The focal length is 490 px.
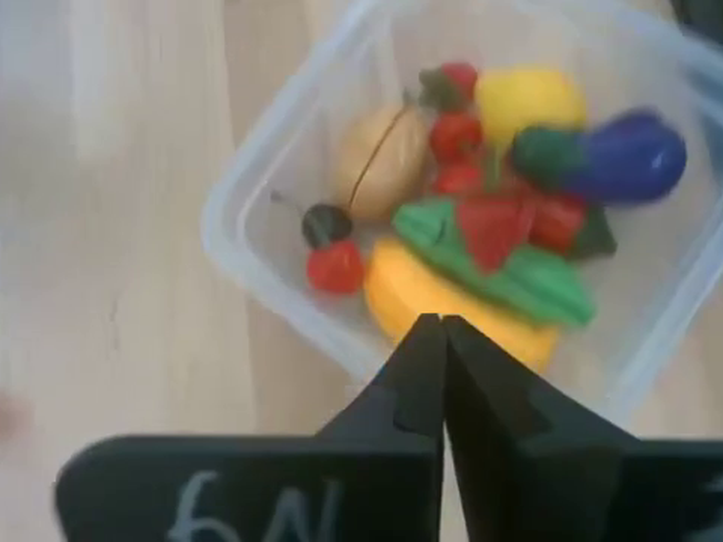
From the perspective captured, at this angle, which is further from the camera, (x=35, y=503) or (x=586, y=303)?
(x=35, y=503)

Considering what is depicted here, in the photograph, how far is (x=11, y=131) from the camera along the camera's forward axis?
298 mm

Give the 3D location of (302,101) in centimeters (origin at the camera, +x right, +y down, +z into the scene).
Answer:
(-3.2, -9.3, 27.0)

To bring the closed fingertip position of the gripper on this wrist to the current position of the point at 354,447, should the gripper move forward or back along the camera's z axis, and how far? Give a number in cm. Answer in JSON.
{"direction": "back", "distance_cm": 7.3}

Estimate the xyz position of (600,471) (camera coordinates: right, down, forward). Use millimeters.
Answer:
(18, 15, 36)

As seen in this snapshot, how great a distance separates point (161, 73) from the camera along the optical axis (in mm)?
287

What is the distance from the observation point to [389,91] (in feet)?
0.859

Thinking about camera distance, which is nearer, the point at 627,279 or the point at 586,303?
the point at 586,303

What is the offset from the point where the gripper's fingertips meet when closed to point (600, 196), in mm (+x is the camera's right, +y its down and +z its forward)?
(81, -48, 85)

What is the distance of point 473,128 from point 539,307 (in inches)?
3.46

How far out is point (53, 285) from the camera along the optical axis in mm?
278

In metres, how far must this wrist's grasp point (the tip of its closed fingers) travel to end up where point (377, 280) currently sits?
0.111

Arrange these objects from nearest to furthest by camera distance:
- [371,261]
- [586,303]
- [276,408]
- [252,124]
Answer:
[586,303] < [371,261] < [276,408] < [252,124]

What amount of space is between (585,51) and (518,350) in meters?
0.162

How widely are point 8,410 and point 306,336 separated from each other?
168 millimetres

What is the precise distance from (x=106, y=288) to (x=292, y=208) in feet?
0.366

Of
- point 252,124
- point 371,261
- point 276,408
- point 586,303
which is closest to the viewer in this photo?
point 586,303

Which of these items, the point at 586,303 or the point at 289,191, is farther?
the point at 289,191

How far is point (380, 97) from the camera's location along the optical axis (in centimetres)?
26.2

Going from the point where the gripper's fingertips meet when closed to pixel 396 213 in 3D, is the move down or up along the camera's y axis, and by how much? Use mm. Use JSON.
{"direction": "up", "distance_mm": 44}

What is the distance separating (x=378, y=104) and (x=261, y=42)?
7.9 centimetres

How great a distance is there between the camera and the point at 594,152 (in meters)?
0.185

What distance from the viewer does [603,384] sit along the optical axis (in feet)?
0.728

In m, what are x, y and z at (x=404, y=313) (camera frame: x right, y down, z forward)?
(0.019, 0.019, 0.211)

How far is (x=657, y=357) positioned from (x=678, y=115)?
121mm

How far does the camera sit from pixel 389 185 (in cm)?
21.7

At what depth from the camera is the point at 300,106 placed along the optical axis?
0.269 metres
